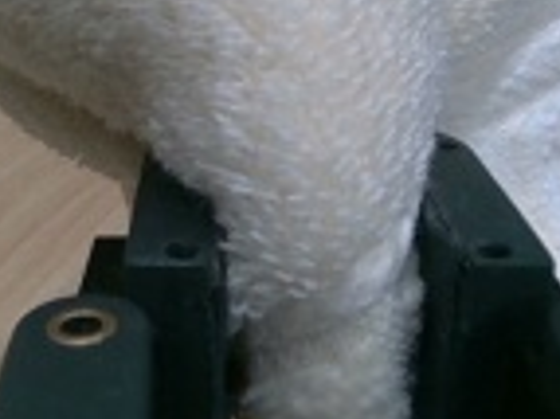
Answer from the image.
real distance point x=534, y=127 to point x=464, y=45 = 2.3 cm.
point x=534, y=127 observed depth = 13.6 cm.
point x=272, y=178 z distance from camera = 8.3 cm.
